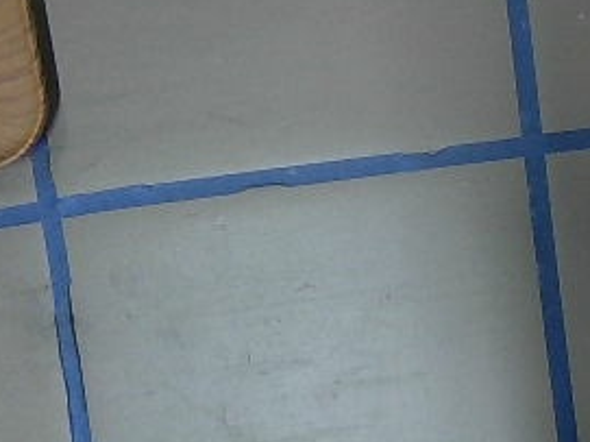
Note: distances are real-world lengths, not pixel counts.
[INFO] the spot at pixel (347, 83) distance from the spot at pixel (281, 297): 0.110m
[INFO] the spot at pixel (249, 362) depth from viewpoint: 0.508m
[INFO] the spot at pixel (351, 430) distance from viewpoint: 0.502m
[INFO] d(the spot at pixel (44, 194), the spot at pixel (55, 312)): 0.059m
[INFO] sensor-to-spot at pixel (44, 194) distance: 0.518m
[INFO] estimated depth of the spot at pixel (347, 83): 0.489m
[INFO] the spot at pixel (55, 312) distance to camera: 0.522m
